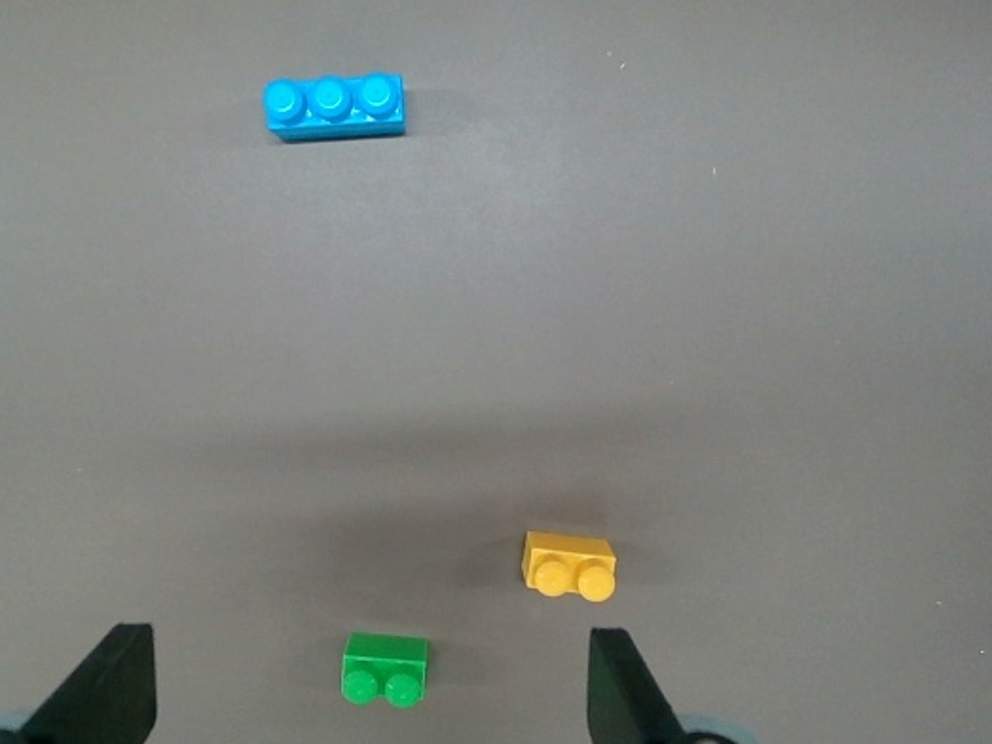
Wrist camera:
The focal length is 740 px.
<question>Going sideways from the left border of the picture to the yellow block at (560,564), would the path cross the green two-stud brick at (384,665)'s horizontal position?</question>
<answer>Yes.</answer>
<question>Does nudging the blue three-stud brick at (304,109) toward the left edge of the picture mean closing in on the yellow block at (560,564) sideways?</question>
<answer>No.</answer>
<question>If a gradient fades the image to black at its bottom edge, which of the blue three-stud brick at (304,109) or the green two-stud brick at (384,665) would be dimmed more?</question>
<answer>The green two-stud brick.</answer>
